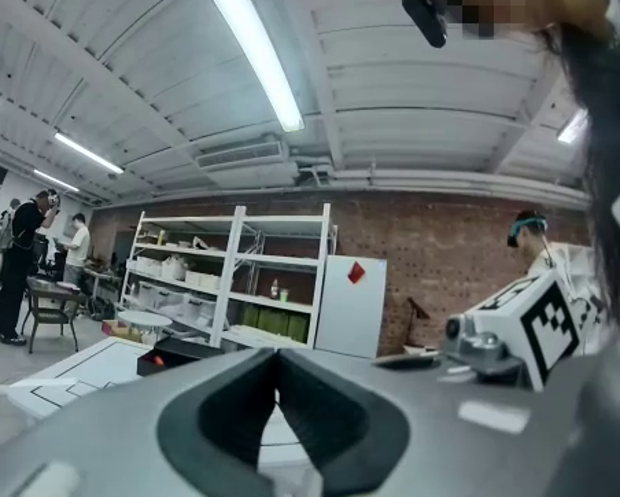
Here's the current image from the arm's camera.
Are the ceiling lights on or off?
On
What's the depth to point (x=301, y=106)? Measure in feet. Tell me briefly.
It's about 6.2ft away.
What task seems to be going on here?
People seem to be working with a hand-held or robotic gripper in a workshop, but the exact task isn't clear.
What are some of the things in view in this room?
White shelves, ceiling lights, a brick wall, people and a small table
